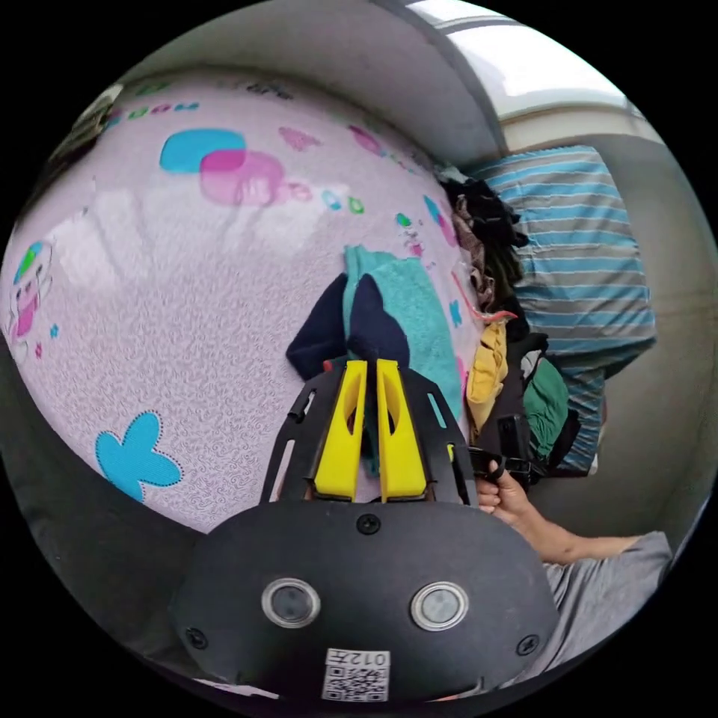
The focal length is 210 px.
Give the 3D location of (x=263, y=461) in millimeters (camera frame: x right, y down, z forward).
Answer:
(-114, 116, 220)

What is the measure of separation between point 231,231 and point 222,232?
0.040ft

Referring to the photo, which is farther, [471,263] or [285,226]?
[471,263]

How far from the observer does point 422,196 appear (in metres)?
0.613

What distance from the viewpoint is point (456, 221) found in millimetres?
768

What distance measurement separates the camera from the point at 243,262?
0.224 m

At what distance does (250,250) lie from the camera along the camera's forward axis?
0.230m

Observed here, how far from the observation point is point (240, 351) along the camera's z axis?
0.719 ft

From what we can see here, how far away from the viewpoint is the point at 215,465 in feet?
0.601

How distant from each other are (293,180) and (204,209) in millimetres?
172

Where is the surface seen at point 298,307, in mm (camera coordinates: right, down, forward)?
(-82, -76, 272)

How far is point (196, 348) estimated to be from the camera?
186 mm

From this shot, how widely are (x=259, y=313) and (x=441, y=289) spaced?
520mm

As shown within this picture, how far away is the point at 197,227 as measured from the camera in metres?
0.180

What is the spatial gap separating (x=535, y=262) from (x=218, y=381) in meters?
1.468

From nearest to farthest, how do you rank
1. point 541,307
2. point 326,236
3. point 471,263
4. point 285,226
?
point 285,226 → point 326,236 → point 471,263 → point 541,307

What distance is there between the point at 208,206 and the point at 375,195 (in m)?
0.394

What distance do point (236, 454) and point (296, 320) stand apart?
182 mm

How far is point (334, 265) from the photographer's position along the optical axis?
1.048 ft

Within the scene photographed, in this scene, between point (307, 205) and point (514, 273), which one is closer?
point (307, 205)

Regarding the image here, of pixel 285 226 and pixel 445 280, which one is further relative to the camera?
pixel 445 280

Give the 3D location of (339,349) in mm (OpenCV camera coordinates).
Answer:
(-27, -19, 282)

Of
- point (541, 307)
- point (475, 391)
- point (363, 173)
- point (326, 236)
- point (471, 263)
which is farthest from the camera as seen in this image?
point (541, 307)
